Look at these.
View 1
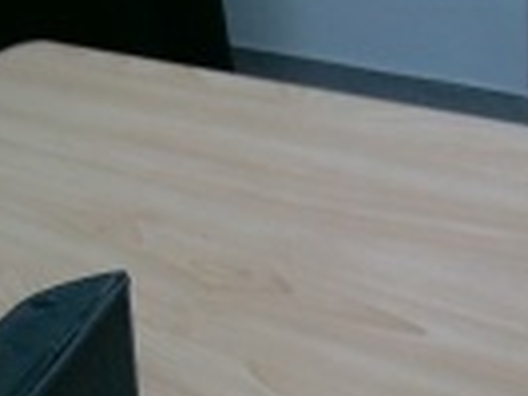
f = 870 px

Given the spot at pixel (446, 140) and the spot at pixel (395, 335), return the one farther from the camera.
the spot at pixel (446, 140)
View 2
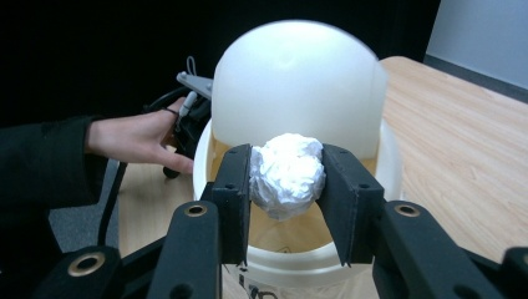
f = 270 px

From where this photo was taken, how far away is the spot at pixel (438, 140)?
374 millimetres
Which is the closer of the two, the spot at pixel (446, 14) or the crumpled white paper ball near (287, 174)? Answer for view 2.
the crumpled white paper ball near (287, 174)
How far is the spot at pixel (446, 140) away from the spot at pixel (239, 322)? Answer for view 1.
186 millimetres
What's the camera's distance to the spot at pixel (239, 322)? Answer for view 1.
392 millimetres
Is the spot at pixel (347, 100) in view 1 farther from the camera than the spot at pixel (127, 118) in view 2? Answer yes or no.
yes
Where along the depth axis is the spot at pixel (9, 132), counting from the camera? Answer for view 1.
612 millimetres
